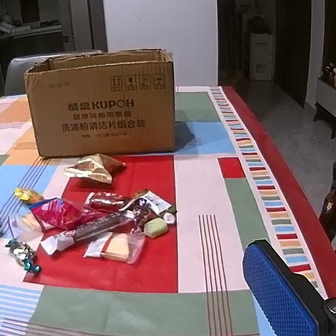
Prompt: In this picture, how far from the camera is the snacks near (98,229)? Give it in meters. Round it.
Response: Around 0.32 m.

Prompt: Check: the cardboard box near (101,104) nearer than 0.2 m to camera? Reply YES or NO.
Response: NO

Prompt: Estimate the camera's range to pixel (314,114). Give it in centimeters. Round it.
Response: Depth: 251 cm.

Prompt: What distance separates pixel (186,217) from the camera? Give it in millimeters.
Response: Its depth is about 362 mm.

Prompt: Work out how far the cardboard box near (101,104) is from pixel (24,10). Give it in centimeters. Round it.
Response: Best guess: 399 cm.

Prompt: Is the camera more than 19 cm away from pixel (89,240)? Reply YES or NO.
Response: YES

